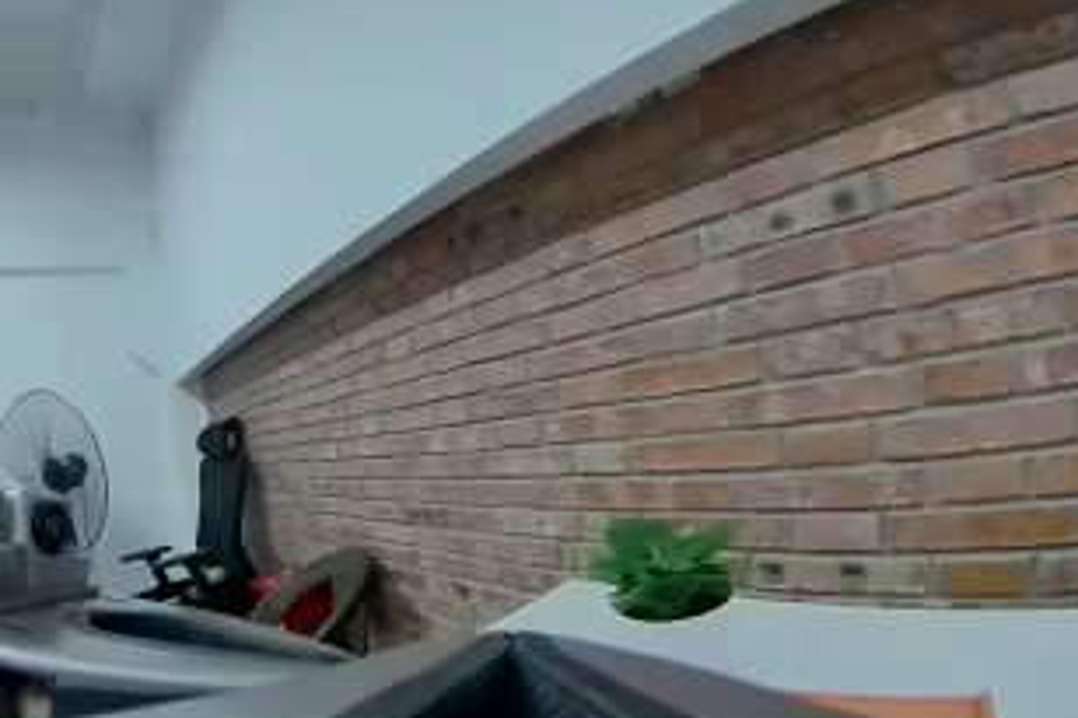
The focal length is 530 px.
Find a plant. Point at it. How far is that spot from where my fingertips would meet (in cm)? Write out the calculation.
Where the fingertips would meet: pixel (475, 626), depth ≈ 10.7 cm
Plant: pixel (663, 576), depth ≈ 40.4 cm
Forward = object depth - fingertip depth = 40.4 - 10.7 = 29.7 cm
Right of the fingertips ≈ 13.2 cm
Down from the fingertips ≈ 10.8 cm
Straight-line distance = √(forward² + right² + down²) = √(29.7² + 13.2² + 10.8²) = 34.2 cm
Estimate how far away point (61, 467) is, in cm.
210.2
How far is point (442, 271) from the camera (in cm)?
114.7
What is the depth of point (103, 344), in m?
2.632
